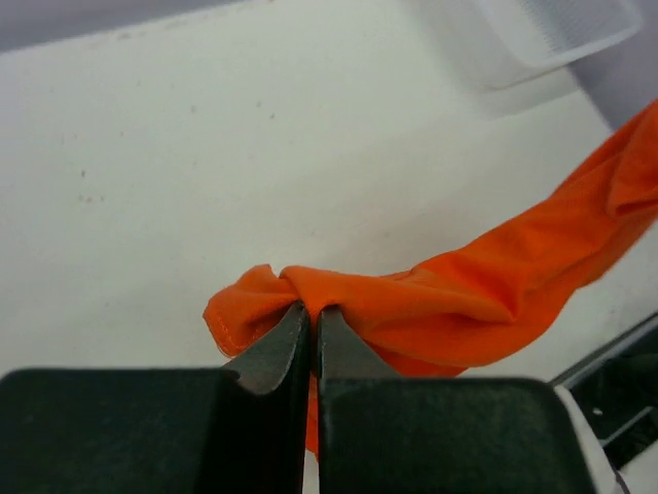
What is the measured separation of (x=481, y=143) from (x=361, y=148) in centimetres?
19.9

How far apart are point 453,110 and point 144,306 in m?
0.53

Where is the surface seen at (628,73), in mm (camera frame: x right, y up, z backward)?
(495, 298, -670)

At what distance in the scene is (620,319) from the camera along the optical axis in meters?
0.58

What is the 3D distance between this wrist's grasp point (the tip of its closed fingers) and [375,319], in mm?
24

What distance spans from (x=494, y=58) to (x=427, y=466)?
69.0cm

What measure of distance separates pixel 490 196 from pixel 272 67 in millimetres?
379

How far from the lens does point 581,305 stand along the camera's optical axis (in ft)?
1.90

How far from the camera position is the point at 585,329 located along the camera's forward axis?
0.57 meters

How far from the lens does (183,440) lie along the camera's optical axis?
0.100ft

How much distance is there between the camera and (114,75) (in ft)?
1.78

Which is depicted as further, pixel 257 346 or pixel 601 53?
pixel 601 53

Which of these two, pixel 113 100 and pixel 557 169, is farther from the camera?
pixel 557 169

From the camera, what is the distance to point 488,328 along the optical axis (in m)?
0.22

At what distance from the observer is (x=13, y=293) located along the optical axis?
44.2 cm

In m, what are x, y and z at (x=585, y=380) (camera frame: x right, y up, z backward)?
(0.338, -0.175, -0.536)

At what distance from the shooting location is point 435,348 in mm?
194

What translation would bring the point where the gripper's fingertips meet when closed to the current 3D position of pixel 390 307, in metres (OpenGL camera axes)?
(0.029, 0.002, -0.009)

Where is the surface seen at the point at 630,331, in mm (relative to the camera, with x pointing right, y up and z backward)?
(431, -119, -579)

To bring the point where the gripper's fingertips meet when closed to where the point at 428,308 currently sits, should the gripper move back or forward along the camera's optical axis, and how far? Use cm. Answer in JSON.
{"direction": "forward", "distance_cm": 2.6}

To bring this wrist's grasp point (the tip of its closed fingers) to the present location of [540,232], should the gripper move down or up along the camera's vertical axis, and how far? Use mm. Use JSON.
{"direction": "up", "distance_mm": 36}

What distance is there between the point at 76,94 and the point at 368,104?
0.40 meters

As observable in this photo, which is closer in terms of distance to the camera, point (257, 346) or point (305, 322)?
point (257, 346)

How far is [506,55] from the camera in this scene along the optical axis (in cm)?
55.8

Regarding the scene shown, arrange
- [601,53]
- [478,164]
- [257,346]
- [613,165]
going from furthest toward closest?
[601,53] → [478,164] → [613,165] → [257,346]

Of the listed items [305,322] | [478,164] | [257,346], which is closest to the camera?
[257,346]

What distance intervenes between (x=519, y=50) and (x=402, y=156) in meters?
0.33
